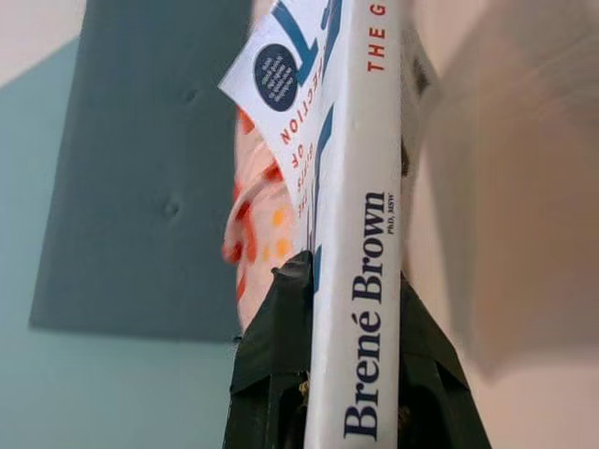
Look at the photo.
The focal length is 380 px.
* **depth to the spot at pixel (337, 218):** 6 cm
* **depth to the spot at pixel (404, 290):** 8 cm
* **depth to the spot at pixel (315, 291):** 7 cm
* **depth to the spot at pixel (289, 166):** 18 cm
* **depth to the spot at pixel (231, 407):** 6 cm
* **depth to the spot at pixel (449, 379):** 7 cm
